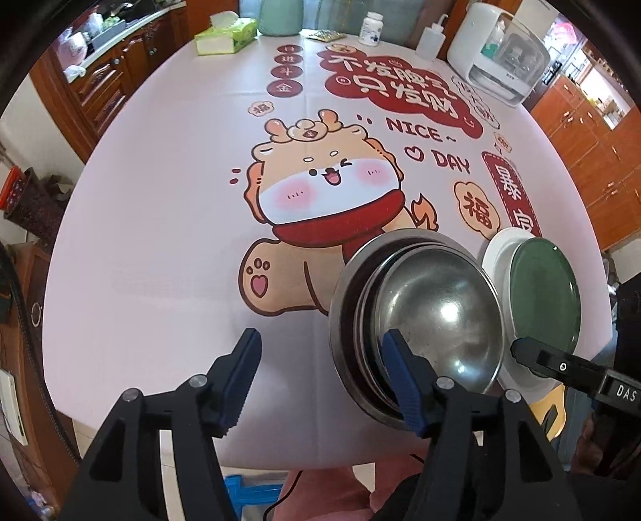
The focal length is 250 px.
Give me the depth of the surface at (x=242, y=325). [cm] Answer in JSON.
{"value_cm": 19.3}
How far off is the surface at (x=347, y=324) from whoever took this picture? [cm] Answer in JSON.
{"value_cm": 14.8}
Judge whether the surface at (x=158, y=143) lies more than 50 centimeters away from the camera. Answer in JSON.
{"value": false}
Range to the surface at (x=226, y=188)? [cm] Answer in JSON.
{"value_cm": 23.0}
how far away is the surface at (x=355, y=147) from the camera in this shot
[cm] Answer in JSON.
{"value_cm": 27.0}
